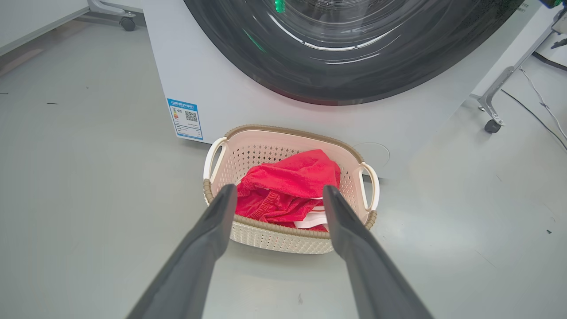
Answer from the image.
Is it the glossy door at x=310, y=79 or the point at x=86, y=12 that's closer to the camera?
That would be the glossy door at x=310, y=79.
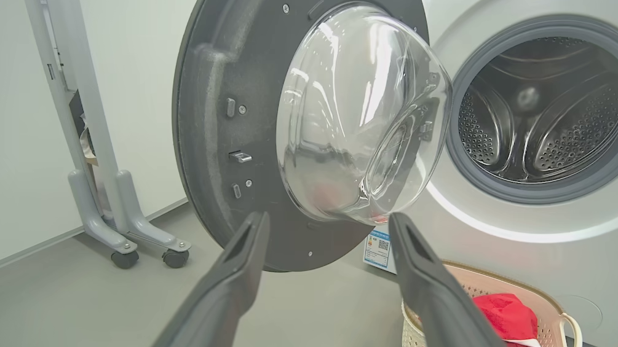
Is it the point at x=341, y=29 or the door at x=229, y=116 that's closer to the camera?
That would be the door at x=229, y=116.
